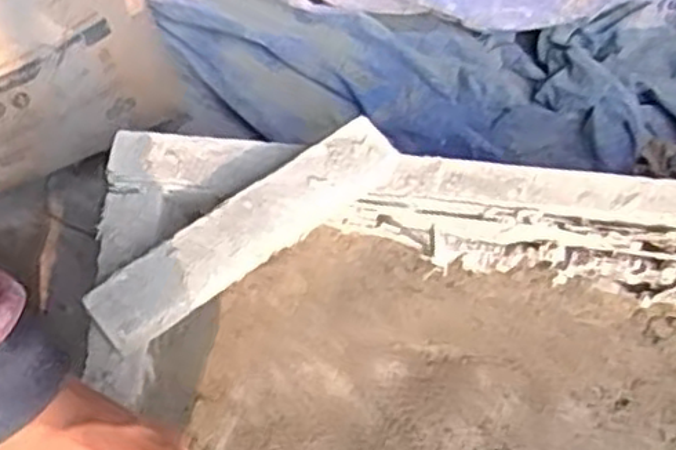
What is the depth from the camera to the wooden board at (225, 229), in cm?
69.4
